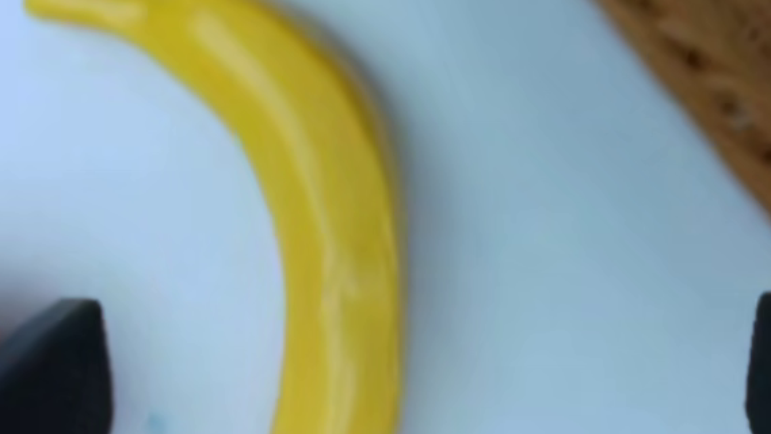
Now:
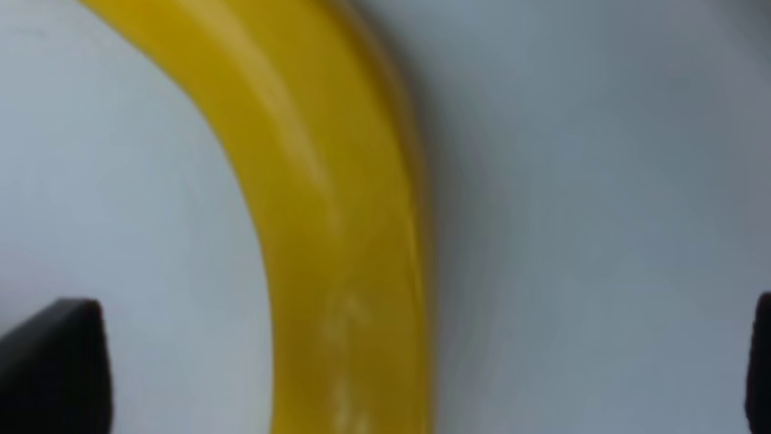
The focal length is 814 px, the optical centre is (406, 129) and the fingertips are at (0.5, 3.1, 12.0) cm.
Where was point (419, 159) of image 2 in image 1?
[395, 173]
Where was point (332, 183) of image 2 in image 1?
[331, 190]
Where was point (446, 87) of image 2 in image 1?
[419, 120]
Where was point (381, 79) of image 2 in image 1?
[368, 115]
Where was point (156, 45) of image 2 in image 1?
[202, 87]
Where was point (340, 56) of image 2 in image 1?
[338, 99]
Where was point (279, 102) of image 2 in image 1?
[294, 132]
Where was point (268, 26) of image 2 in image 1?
[287, 77]
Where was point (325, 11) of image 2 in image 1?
[328, 66]
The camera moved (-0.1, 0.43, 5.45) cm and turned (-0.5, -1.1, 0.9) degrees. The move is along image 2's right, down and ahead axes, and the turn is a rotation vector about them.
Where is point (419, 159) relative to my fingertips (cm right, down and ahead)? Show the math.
Match in image 1: (395, 173)
Lens distortion: small
Corrected for the turn = (395, 173) rotated by (0.5, 1.1, -0.9) degrees = (411, 166)
Disparity in x = 411 − 419 = -8 px, too small to triangulate
Depth by eye ≈ 15.9 cm
Right of the camera = (x − centre x) × depth ÷ focal length = (419 − 406) × 15.9 ÷ 814 = 0.3 cm
Down from the camera = (y − centre y) × depth ÷ focal length = (159 − 129) × 15.9 ÷ 814 = 0.6 cm
Offset = (right, down, depth) − fingertips = (0.3, 0.6, 15.9) − (0.5, 3.1, 12.0) = (-0.2, -2.5, 3.9) cm
Would closing now pinch that exact spot? no
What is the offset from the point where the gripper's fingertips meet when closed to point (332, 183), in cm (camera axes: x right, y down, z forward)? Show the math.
Match in image 1: (331, 190)
Lens distortion: small
Corrected for the turn = (331, 190) rotated by (0.5, 1.1, -0.9) degrees = (348, 184)
Disparity in x = 348 − 332 = 16 px
Pixels from centre = 348 − 406 = -58 px
Depth = (focal length × move right − pixels from centre × move ahead) ÷ disparity = (814 × (-0.1) − (-58) × 5.45) ÷ 16 = (-81.4 − (-316.1)) ÷ 16 = 234.7 ÷ 16 = 14.7 cm
Right of the camera = (x − centre x) × depth ÷ focal length = (332 − 406) × 14.7 ÷ 814 = -1.3 cm
Down from the camera = (y − centre y) × depth ÷ focal length = (183 − 129) × 14.7 ÷ 814 = 1.0 cm
Offset = (right, down, depth) − fingertips = (-1.3, 1.0, 14.7) − (0.5, 3.1, 12.0) = (-1.8, -2.1, 2.7) cm
Would closing now pinch that exact spot? no
